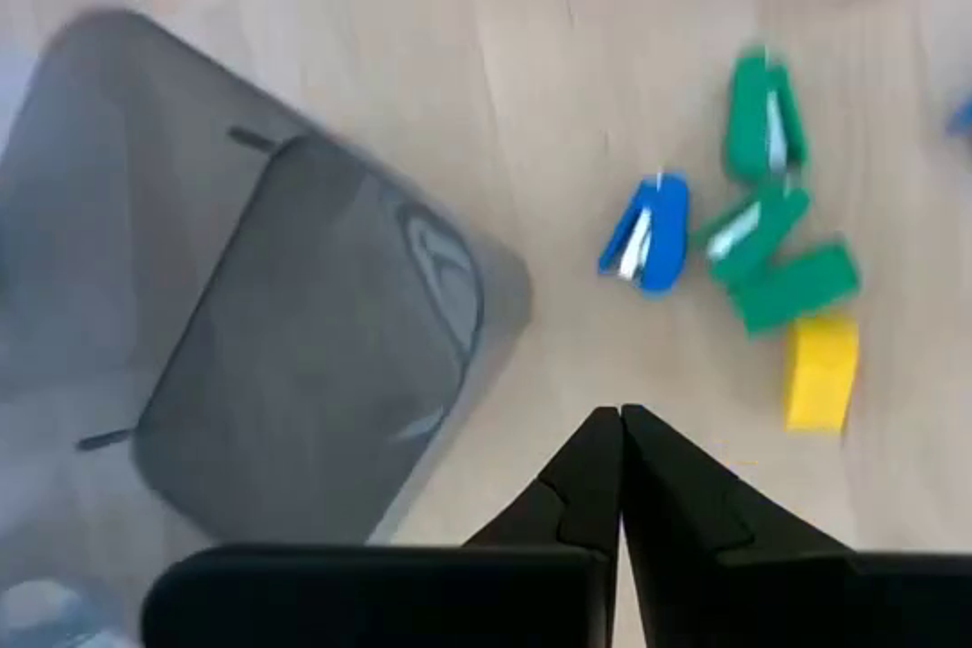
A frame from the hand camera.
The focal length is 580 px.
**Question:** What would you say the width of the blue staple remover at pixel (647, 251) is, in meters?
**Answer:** That'd be about 0.023 meters.

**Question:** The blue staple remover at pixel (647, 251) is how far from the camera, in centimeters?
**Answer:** Approximately 19.4 centimeters.

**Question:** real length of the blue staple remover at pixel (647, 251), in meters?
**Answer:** I make the blue staple remover at pixel (647, 251) about 0.037 meters.

